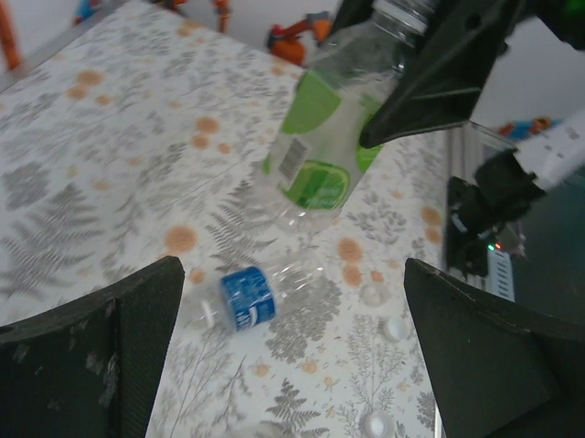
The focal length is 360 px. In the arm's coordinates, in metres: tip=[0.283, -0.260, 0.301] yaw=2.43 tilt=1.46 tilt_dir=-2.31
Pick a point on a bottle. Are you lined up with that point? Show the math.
Bottle: pixel (257, 294)
Spot straight below the gripper: (230, 381)
Error right in the picture ≈ 0.017 m
Error up in the picture ≈ 0.080 m
Picture right, in the arm's axes = (cos(yaw), sin(yaw)) = (cos(2.43), sin(2.43)) = (-0.757, 0.653)
Picture up, in the arm's axes = (-sin(yaw), cos(yaw)) = (-0.653, -0.757)
Move = error right × picture right + error up × picture up = 0.017 × (-0.757, 0.653) + 0.080 × (-0.653, -0.757) = (-0.065, -0.049) m
Target = tip + move = (0.283, -0.260) + (-0.065, -0.049) = (0.218, -0.309) m
Distance to move = √((-0.065)² + (-0.049)²) = 0.081 m
Lined up (within 0.02 m)? 0.081 ≥ 0.02, so no
